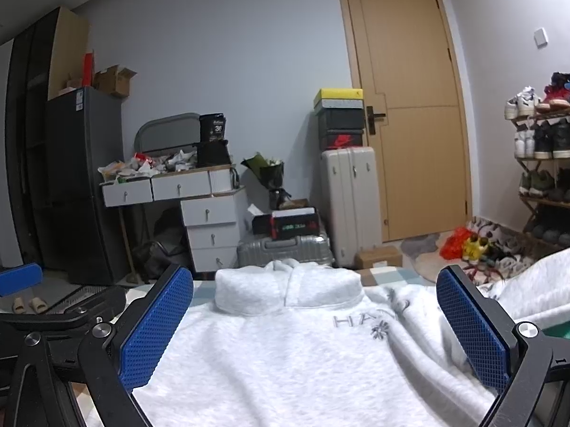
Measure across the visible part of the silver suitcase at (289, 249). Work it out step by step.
Actual span ≈ 45.2 cm
Opposite edges: (237, 251), (330, 248)
Apparent span = √((330 − 237)² + (251 − 248)²) = 93 px
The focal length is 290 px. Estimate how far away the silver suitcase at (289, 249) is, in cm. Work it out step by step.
Depth = focal length × actual span ÷ apparent span = 290 × 45.2 ÷ 93 = 140.9 cm
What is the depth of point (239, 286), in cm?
49.7
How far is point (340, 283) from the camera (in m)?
0.503
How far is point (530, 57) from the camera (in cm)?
129.2
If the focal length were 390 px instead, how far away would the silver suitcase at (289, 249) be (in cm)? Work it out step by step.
Depth = focal length × actual span ÷ apparent span = 390 × 45.2 ÷ 93 = 189.5 cm
